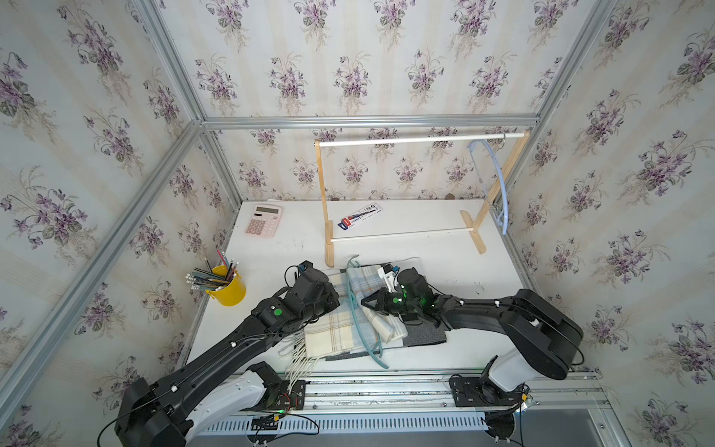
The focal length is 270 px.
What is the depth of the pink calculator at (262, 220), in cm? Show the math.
Real size ≈ 13.5 cm
Edge pixels: (260, 236), (264, 205)
Size in the image = √((264 − 260)² + (236 − 205)²) = 31 px
Distance from the camera = focal length × real size ÷ size in the image = 270 × 13.5 ÷ 31 = 117.6 cm
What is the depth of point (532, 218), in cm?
105.4
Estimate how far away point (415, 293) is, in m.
0.69
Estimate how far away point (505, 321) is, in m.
0.47
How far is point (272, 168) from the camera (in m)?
1.15
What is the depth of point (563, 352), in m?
0.44
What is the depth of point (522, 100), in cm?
94.1
